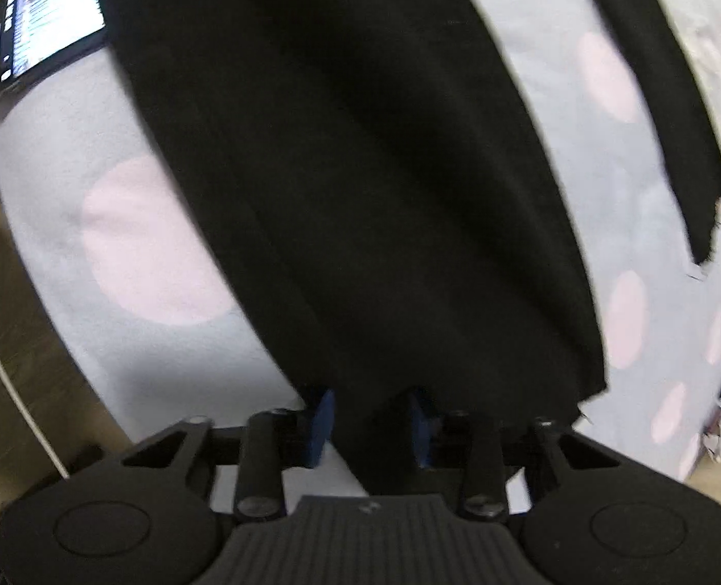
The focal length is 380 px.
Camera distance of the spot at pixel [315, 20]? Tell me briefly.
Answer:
Seen from the camera, the spot at pixel [315, 20] lies at a depth of 12.3 cm.
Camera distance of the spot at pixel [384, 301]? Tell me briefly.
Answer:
Seen from the camera, the spot at pixel [384, 301] lies at a depth of 15.4 cm.
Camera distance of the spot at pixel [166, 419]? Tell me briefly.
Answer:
Seen from the camera, the spot at pixel [166, 419] lies at a depth of 13.5 cm.
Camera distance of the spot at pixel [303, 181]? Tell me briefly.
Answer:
Seen from the camera, the spot at pixel [303, 181] lies at a depth of 14.1 cm.
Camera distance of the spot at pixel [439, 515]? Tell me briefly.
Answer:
Seen from the camera, the spot at pixel [439, 515] lies at a depth of 5.3 cm.
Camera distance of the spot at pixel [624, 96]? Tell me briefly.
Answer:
Seen from the camera, the spot at pixel [624, 96] lies at a depth of 20.9 cm.
